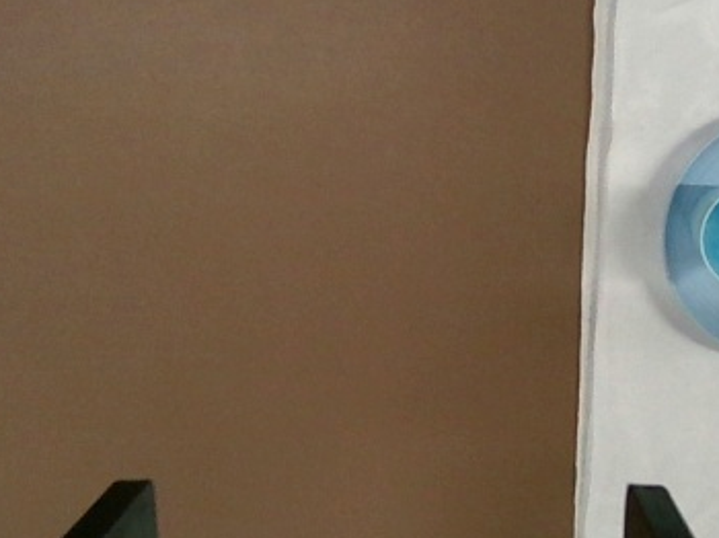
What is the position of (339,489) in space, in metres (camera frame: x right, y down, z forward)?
(-0.015, 0.189, 0.697)

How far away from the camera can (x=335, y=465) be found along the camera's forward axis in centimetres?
69.3

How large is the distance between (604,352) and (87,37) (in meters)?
0.487

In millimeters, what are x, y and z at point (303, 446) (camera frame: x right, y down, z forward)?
(-46, 151, 694)

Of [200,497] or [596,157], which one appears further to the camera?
[200,497]

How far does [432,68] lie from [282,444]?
0.339m

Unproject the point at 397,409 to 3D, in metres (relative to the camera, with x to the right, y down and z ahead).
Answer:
(0.033, 0.117, 0.676)

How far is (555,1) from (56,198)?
0.434m

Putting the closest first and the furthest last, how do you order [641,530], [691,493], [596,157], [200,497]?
[641,530] < [596,157] < [691,493] < [200,497]

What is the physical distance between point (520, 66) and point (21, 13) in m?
0.399

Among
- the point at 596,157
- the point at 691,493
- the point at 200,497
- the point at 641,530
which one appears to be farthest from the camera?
the point at 200,497

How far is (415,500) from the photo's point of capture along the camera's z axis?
690 mm

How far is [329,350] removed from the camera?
673mm

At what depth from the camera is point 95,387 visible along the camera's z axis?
0.708m

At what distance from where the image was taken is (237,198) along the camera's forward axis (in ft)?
2.161

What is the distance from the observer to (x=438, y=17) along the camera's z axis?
0.608m

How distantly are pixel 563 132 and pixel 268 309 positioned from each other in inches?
11.06

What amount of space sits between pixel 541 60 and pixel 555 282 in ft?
0.581

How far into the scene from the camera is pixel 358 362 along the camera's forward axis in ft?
2.206

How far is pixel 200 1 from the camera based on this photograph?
0.631 m

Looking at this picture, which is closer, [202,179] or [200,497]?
[202,179]

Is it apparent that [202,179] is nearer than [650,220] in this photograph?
No

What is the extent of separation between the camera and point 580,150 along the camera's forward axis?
612mm
